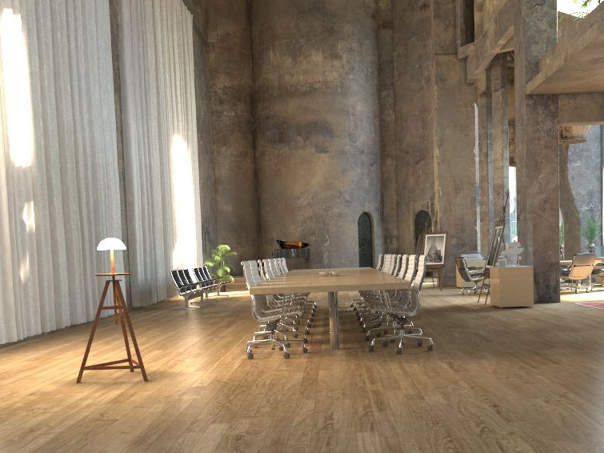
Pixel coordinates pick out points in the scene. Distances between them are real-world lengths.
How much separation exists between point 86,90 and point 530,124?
7.97 meters

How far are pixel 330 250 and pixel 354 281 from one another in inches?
744

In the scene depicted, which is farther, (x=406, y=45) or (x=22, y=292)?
(x=406, y=45)

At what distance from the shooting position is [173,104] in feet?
64.3

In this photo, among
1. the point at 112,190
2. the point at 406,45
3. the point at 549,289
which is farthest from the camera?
the point at 406,45

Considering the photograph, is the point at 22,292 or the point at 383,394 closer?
the point at 383,394

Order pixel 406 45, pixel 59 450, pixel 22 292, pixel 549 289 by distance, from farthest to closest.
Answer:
pixel 406 45 > pixel 549 289 > pixel 22 292 > pixel 59 450

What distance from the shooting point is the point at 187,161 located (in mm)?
21159

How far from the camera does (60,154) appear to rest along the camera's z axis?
11.4 meters

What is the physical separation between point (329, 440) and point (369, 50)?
2524 centimetres

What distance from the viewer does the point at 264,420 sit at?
4.51 m

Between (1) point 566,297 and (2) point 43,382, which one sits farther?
(1) point 566,297

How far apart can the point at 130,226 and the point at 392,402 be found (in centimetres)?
1132

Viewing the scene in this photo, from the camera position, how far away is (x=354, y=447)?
376 centimetres

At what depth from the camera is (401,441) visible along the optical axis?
3.84 metres

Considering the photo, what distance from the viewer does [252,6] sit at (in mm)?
28456

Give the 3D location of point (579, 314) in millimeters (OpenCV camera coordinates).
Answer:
(4249, 1339, 10466)

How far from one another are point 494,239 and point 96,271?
3360cm

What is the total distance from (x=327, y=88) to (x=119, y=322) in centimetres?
1638

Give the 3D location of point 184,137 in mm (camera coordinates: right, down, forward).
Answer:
(-3376, -2534, 20986)

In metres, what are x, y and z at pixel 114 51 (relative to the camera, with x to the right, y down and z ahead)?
(-3.83, -3.54, 15.19)

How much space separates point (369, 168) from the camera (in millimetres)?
27429

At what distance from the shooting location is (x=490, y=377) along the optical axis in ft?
18.6
